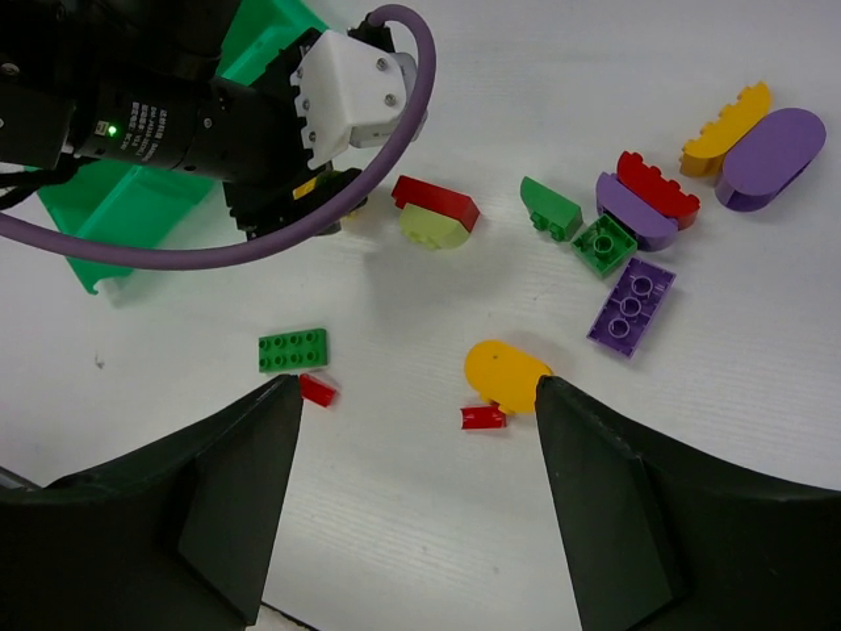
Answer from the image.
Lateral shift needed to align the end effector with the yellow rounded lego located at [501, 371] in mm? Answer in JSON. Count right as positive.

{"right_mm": 57}

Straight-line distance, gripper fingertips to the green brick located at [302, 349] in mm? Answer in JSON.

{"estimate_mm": 307}

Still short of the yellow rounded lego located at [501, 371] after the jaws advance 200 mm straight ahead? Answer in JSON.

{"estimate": false}

